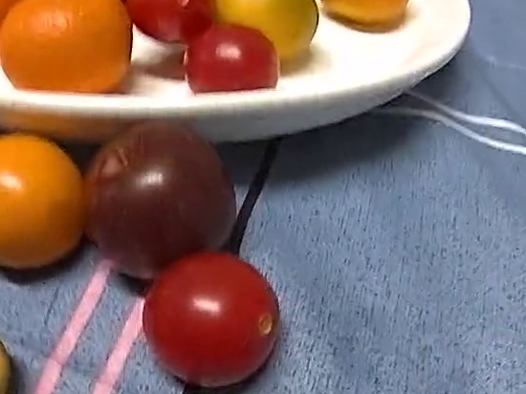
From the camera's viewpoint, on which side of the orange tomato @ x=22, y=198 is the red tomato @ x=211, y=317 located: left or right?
Right.

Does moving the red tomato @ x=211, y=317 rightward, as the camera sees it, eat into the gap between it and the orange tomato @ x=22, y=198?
No.

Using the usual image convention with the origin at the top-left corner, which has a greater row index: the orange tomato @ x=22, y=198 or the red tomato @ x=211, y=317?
The red tomato.

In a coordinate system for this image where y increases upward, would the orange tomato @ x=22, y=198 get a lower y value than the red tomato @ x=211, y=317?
No.

